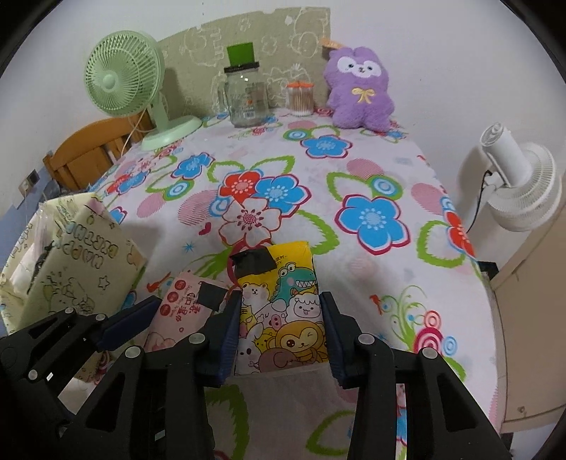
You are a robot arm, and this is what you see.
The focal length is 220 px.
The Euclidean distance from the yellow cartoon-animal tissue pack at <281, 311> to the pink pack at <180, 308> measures 70 millimeters.
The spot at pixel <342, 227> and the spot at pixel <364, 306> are 83 millimeters apart.
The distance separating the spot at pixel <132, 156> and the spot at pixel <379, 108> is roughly 577 millimeters.
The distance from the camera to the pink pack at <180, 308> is 126 millimeters.
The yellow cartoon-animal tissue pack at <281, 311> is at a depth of 102 millimeters.
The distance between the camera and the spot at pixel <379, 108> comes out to 325 millimeters.
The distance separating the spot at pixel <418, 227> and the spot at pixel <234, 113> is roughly 391 millimeters.
